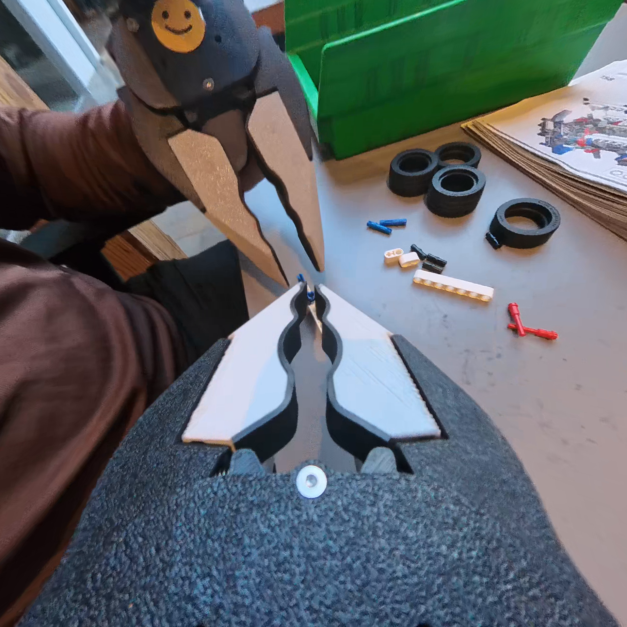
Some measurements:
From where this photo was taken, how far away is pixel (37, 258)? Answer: about 26.6 centimetres
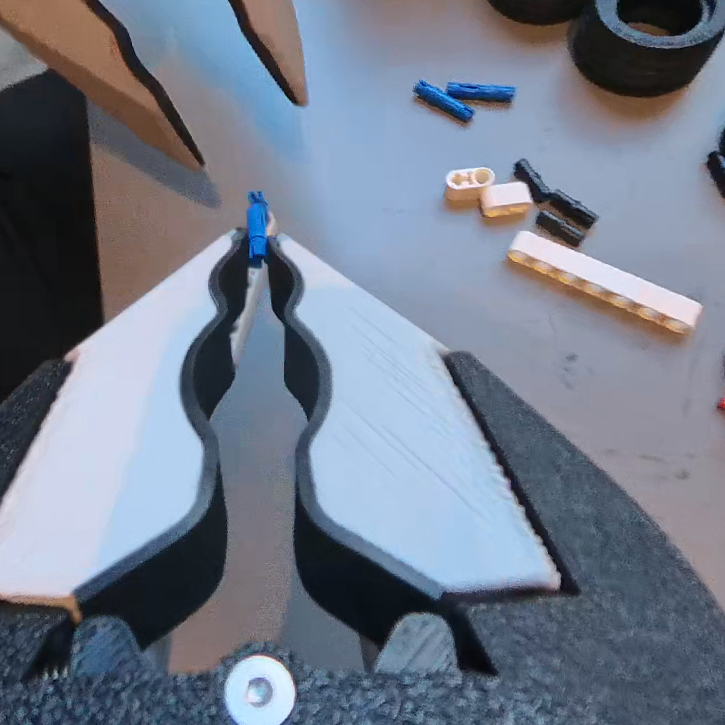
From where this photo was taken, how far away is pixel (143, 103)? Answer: about 14.9 centimetres
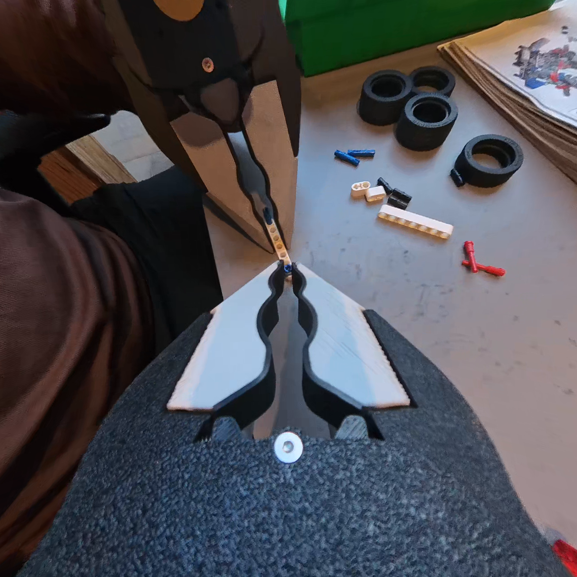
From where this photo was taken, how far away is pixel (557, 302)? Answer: about 16.4 centimetres
